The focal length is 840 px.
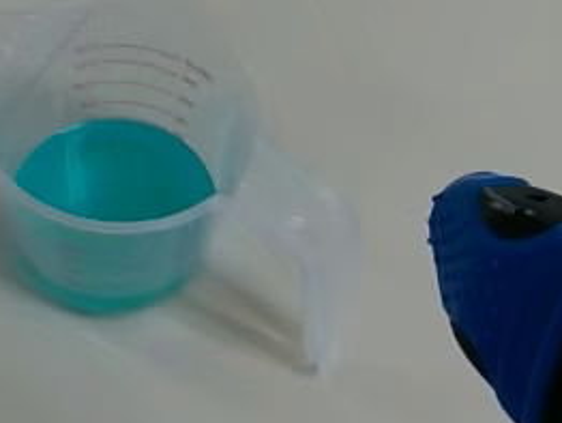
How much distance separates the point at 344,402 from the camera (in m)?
0.332

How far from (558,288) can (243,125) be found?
0.668 ft

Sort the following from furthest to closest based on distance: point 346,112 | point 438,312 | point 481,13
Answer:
1. point 481,13
2. point 346,112
3. point 438,312

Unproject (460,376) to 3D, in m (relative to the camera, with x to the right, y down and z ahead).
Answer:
(0.070, 0.065, 0.348)

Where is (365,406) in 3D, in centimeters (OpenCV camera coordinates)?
(3.2, 7.5, 33.3)

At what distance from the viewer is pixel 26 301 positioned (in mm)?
327

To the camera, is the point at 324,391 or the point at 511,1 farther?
the point at 511,1

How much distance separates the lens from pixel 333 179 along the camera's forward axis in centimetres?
38.6

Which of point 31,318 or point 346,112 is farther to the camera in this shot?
point 346,112

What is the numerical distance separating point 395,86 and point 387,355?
0.466 feet

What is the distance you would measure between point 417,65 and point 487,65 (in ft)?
0.123

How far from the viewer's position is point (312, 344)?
1.119ft

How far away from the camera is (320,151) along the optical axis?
393 mm

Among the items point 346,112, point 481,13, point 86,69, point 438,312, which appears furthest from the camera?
point 481,13

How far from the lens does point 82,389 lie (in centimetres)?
31.4

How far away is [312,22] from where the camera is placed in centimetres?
43.5

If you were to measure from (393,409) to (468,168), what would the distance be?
126 mm

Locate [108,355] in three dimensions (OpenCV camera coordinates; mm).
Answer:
(-67, 56, 323)

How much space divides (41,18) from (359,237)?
167mm

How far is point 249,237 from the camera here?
1.175ft

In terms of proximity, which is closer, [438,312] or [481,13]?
[438,312]

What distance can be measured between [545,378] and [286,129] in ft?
1.006

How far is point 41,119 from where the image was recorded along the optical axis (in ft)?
1.036
